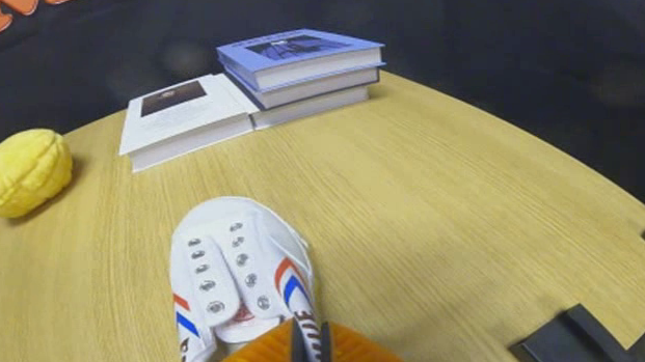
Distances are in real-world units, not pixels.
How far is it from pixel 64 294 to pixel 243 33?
65.8 centimetres

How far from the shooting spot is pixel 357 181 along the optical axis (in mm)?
306

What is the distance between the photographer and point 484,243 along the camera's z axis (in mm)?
228

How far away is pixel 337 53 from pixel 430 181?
204mm

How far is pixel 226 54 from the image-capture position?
18.59 inches

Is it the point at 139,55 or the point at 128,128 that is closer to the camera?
the point at 128,128

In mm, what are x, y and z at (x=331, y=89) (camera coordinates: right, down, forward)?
(12, -130, 406)

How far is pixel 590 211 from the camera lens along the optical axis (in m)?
0.236

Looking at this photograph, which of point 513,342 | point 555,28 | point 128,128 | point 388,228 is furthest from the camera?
point 555,28

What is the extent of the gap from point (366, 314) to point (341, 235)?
7.8cm

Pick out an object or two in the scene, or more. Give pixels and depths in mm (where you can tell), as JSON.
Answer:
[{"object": "white shoe", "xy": [237, 277]}, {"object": "wooden table", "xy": [450, 215], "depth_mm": 257}, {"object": "yellow plush", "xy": [24, 171], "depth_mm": 283}, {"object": "white book", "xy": [180, 116], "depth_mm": 412}]

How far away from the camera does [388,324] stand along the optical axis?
7.23 inches

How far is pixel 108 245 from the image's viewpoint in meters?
0.272

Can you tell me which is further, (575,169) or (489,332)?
(575,169)

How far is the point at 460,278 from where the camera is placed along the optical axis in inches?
8.07

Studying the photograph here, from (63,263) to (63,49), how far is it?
1.837 feet

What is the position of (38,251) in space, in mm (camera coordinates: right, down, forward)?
(-312, 81, 270)

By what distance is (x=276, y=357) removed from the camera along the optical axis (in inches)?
3.97
